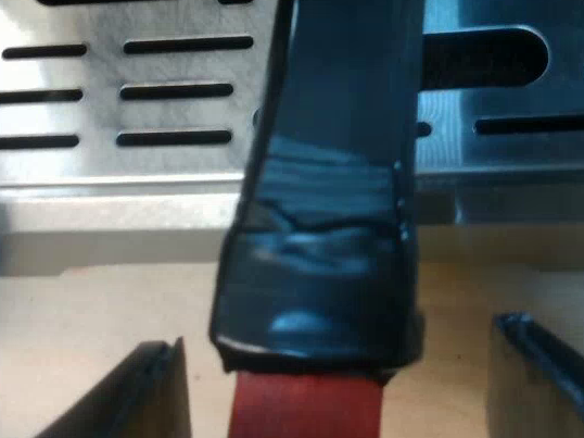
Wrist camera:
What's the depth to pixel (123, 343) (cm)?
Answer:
That's 25.6cm.
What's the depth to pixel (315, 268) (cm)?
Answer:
That's 8.5cm.
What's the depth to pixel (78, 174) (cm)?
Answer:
That's 21.2cm.
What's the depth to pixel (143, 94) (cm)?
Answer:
That's 21.5cm.
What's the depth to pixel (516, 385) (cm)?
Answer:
That's 10.3cm.
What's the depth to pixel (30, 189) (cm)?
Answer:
That's 21.4cm.
